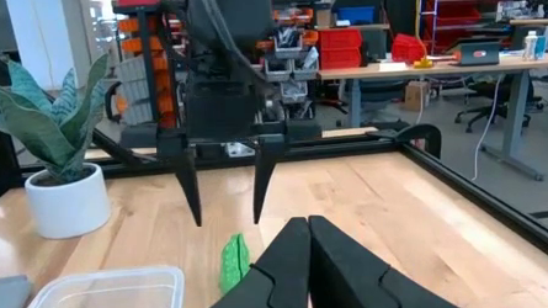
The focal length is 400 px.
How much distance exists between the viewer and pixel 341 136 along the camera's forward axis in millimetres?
827

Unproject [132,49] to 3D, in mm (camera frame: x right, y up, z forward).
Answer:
(-917, 673, 2572)

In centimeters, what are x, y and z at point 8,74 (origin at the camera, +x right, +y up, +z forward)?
(-42.0, 12.6, 62.0)

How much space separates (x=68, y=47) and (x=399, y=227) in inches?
190.44

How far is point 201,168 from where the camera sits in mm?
736

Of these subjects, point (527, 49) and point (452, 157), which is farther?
point (452, 157)

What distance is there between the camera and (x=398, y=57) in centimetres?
258.3

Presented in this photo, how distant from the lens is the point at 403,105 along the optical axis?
372.3cm

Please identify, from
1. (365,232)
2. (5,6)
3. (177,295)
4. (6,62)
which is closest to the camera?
(177,295)

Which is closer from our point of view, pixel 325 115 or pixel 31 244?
pixel 31 244

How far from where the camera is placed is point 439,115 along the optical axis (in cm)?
381.7

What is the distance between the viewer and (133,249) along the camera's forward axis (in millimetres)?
483

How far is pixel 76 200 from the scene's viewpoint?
50.8 cm

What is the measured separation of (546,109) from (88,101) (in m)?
4.549

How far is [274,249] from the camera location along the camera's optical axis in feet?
0.268

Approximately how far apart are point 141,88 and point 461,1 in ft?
9.662

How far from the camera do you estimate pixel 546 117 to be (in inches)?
148.75

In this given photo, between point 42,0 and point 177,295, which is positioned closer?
point 177,295

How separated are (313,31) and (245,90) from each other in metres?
2.051

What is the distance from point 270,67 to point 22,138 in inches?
72.28

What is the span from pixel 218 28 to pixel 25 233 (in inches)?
17.42

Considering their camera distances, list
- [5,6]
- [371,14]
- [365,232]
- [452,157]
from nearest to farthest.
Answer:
1. [365,232]
2. [452,157]
3. [371,14]
4. [5,6]

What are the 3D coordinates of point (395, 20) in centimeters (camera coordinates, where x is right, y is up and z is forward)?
(113.1, 124.0, 374.2)
